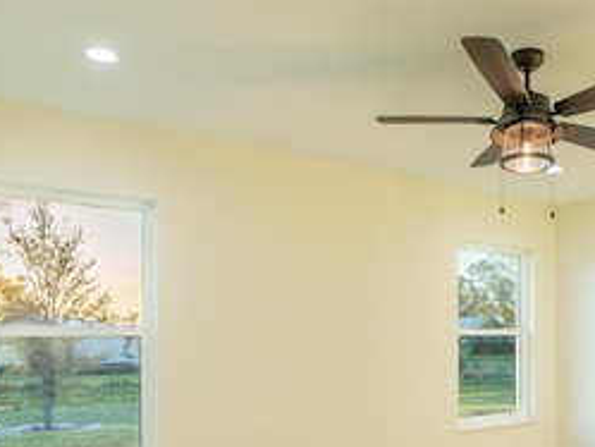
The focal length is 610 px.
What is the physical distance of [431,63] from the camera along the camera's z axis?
9.32ft

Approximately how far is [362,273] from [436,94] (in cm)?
173

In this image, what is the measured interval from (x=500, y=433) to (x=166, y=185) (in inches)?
129

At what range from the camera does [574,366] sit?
5.02 m

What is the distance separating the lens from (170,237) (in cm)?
403

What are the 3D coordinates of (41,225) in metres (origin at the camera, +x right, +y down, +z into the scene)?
(-1.36, 0.07, 3.91)

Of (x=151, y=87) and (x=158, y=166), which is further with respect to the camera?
(x=158, y=166)

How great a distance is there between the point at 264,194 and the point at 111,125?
947mm

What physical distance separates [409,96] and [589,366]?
10.5 ft

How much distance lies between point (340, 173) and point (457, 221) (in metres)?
1.10

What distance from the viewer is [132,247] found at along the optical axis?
4.07 m

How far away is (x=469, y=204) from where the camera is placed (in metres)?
5.02

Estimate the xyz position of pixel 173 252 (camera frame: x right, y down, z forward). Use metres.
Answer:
(-0.70, 0.21, 4.02)

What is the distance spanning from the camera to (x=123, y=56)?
10.3ft

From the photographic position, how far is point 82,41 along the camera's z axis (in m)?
3.05

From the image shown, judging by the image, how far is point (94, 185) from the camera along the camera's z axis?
12.8 feet

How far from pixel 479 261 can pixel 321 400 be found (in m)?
1.97

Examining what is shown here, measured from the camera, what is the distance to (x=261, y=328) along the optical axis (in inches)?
164

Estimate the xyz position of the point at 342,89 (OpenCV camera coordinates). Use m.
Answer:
(0.27, -0.64, 3.25)
